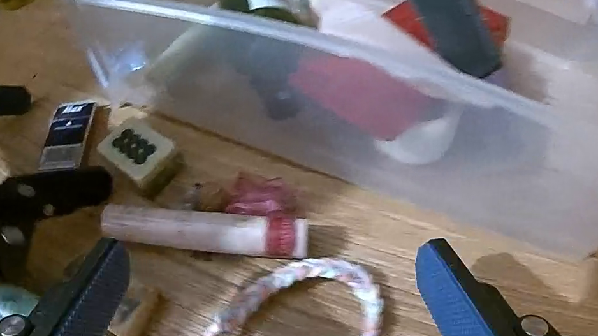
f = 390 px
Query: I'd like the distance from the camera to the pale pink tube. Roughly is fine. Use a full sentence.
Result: The pale pink tube lies at roughly 15 centimetres from the camera.
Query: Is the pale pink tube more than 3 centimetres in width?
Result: nope
